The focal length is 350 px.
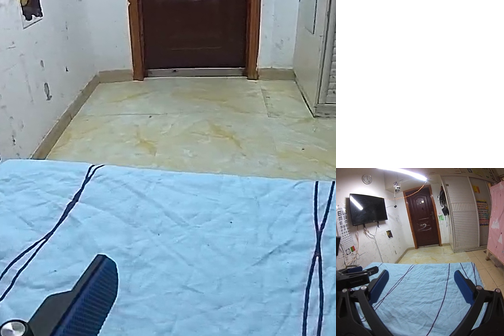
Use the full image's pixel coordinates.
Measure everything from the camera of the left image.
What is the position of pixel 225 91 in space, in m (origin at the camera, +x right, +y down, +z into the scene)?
(0.372, -0.506, 2.268)

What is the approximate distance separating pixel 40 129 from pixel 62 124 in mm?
256

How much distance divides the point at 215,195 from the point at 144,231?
67mm

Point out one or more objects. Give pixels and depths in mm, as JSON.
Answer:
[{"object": "tiled floor", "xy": [225, 130], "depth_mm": 1866}, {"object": "light blue cloth", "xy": [214, 234], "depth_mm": 254}]

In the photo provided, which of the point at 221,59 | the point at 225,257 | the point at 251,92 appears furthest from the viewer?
the point at 221,59

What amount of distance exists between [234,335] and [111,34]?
248.0 centimetres

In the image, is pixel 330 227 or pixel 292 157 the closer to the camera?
pixel 330 227

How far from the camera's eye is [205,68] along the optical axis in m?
2.489

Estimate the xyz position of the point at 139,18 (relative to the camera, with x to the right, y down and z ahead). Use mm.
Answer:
(-230, -1026, 2305)

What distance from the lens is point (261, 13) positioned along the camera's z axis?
2.176 m

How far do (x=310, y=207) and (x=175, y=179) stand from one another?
0.118 m

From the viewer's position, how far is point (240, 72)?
2.462 meters

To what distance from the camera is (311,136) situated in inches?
68.85

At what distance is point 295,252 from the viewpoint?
9.05 inches

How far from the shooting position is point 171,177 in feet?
1.025

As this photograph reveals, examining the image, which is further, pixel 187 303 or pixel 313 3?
pixel 313 3

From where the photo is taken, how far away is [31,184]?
0.321 meters

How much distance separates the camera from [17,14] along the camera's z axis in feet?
4.654
